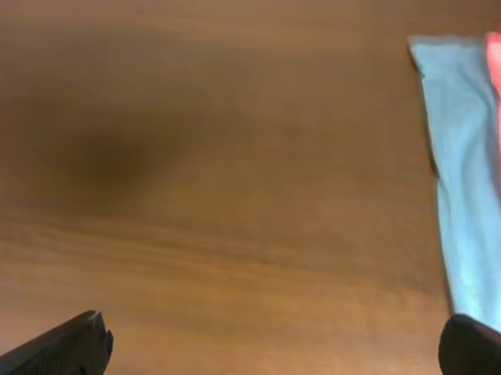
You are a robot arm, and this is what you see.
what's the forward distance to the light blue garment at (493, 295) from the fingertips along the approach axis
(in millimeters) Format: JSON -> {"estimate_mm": 191}
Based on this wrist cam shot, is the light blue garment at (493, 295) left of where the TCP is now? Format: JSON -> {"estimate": false}
